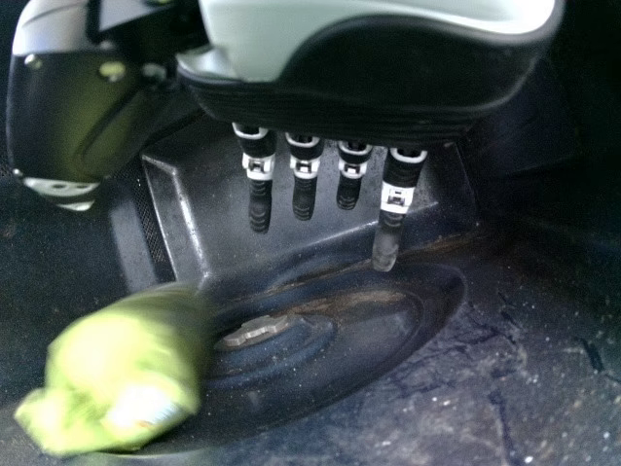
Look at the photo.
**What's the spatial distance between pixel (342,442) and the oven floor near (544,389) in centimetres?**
4.7

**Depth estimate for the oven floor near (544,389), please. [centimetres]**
6.1

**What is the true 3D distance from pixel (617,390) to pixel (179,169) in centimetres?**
32.7

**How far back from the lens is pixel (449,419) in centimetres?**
6.8

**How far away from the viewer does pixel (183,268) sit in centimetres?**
30.2

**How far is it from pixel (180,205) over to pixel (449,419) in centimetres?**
28.8

